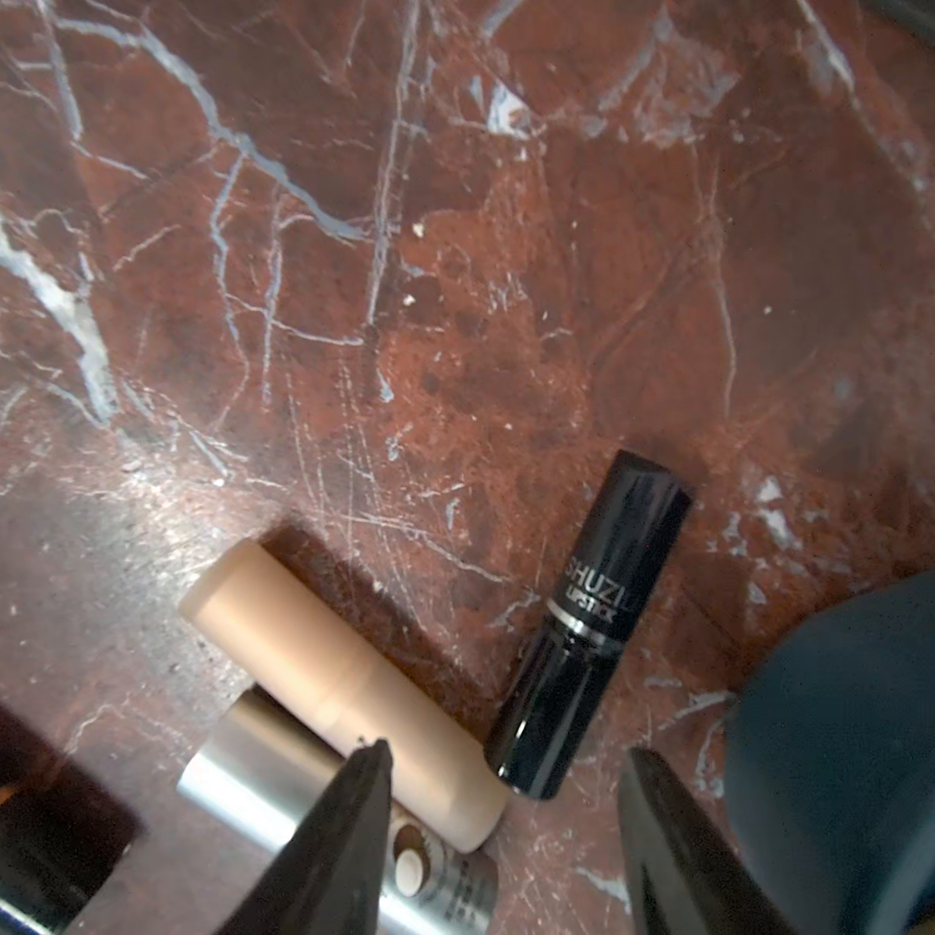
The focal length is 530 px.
Question: Which is farther from the fingertips of the gripper in this image, the storage box @ <903, 688> or the beige lipstick @ <336, 688>?
1: the beige lipstick
2: the storage box
Answer: 2: the storage box

Question: Is the lettered black lipstick @ <588, 623> misaligned with the gripper by more than 48 millimetres, going by the line the gripper points along?
1: Yes
2: No
Answer: 2: No

Question: Which way — right or left — should the gripper move to line up with the silver lipstick @ <256, 777>?
1: left
2: right
Answer: 1: left

Question: In this photo, which way must the lettered black lipstick @ <588, 623> travel vertically to reach the silver lipstick @ <256, 777>: up or down?
1: up
2: down
Answer: 2: down

